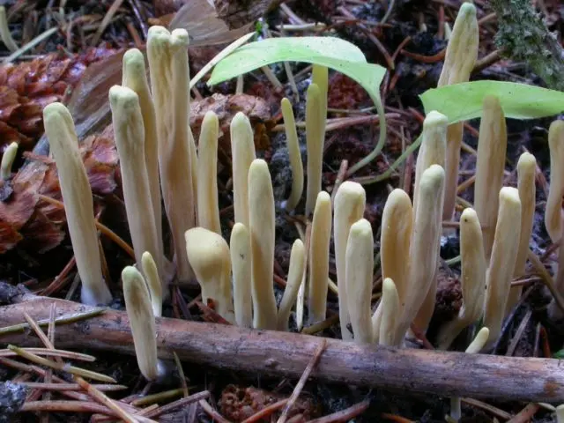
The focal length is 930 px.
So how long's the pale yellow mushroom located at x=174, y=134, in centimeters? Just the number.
7.4

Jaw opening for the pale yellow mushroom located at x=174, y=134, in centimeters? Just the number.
0.9

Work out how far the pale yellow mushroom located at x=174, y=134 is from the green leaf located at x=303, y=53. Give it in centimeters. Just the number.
4.7

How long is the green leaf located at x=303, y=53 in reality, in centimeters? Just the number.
5.0

